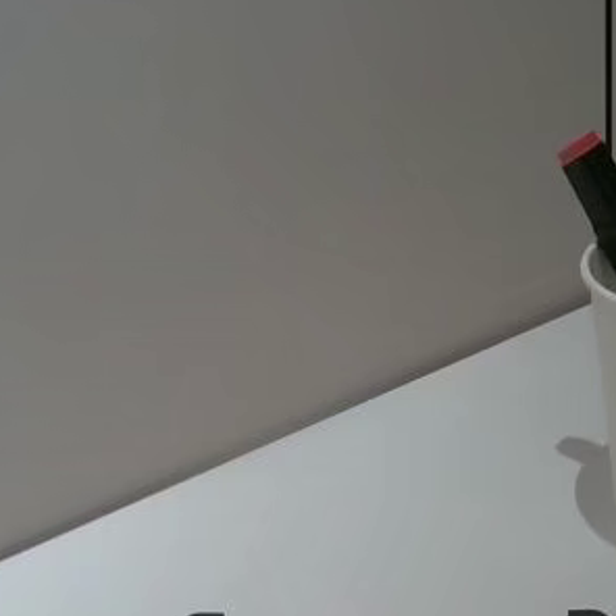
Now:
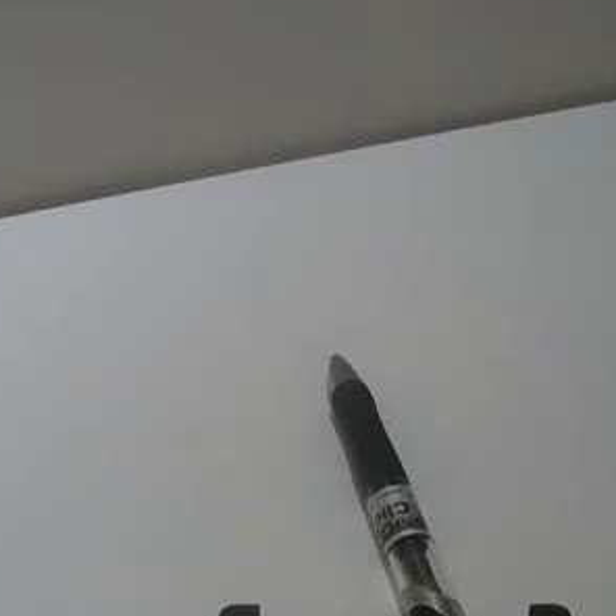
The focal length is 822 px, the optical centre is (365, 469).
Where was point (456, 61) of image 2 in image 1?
[333, 361]
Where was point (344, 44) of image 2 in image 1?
[233, 377]
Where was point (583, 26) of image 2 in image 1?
[435, 306]
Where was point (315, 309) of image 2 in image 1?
[220, 613]
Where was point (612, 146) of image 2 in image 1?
[475, 401]
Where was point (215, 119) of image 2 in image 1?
[141, 456]
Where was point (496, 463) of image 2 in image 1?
out of view
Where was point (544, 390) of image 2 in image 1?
out of view
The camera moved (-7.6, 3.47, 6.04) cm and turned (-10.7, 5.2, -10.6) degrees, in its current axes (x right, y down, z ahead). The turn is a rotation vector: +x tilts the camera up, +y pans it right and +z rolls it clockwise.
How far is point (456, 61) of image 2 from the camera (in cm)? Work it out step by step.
Match in image 1: (333, 361)
Lens distortion: small
Without the rotation = (333, 361) rotated by (10.7, -5.2, 10.6) degrees = (291, 187)
Shift in x = 291 - 456 = -165 px
Pixels from centre = 291 - 365 = -74 px
Depth = (focal length × move right - pixels from centre × move ahead) / shift = (822 × (-7.6) - (-74) × 6.04) / (-165) = (-6247.2 - (-446.96)) / (-165) = -5800.24 / (-165) = 35.2 cm
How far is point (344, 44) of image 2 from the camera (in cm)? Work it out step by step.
Match in image 1: (233, 377)
Lens distortion: small
Without the rotation = (233, 377) rotated by (10.7, -5.2, 10.6) degrees = (183, 182)
Shift in x = 183 - 344 = -161 px
Pixels from centre = 183 - 365 = -182 px
Depth = (focal length × move right - pixels from centre × move ahead) / shift = (822 × (-7.6) - (-182) × 6.04) / (-161) = (-6247.2 - (-1099.28)) / (-161) = -5147.92 / (-161) = 32.0 cm
